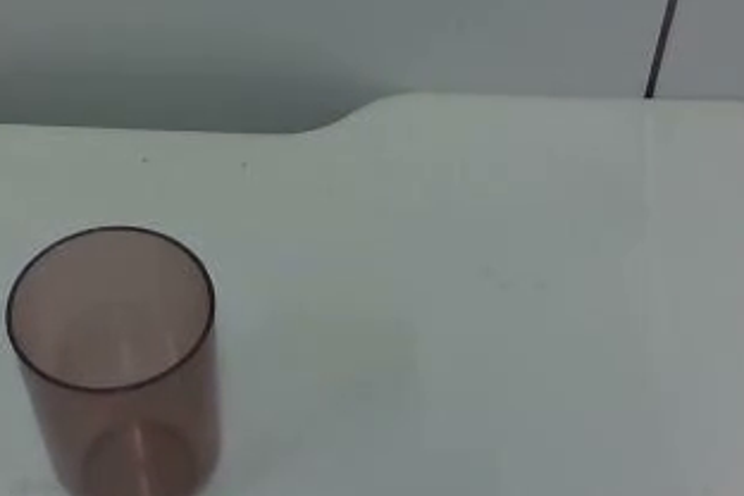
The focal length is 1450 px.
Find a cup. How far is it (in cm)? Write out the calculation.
Position in the image: (110, 308)
Edges: (24, 375), (214, 368)
Size in the image = √((214 − 24)² + (375 − 368)²) = 190 px
Real size ≈ 6.3 cm
Distance from the camera = focal length × real size / size in the image = 1450 × 6.3 / 190 = 48.1 cm
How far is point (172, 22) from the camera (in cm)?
65.8
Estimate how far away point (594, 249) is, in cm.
61.0
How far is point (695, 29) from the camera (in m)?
0.627
